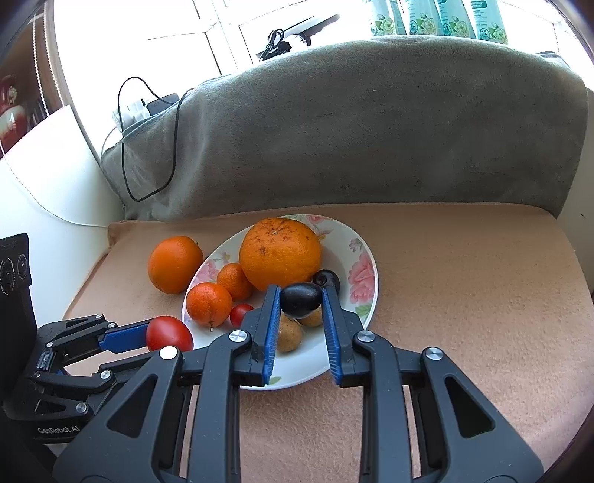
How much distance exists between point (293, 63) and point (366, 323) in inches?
8.54

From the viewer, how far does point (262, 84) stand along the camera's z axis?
0.180 m

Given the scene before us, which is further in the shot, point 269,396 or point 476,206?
point 476,206

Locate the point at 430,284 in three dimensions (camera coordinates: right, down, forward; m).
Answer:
(0.113, 0.042, 0.168)

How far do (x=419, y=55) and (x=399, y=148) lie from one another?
93mm

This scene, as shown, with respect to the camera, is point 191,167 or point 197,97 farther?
point 191,167

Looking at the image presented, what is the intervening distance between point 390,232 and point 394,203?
0.041 meters

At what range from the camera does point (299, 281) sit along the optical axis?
179 mm

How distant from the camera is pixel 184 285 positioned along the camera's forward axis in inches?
9.56

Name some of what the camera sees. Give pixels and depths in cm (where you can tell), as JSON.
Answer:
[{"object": "small red tomato", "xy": [240, 314]}, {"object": "floral plate", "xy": [367, 297], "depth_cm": 15.4}, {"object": "grey blanket", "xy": [371, 130], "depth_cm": 18.7}, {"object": "dark plum", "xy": [328, 279], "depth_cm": 17.8}, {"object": "black cable", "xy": [149, 194]}]

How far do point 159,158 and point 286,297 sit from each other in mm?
295

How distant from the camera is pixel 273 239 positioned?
0.593ft

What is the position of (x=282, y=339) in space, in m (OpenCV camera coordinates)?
(-0.011, 0.076, 0.154)

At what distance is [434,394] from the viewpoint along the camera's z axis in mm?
47

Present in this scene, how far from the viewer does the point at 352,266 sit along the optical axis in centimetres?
18.7

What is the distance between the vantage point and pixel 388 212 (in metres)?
0.236

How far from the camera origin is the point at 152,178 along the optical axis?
315 mm

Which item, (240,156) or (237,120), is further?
(240,156)
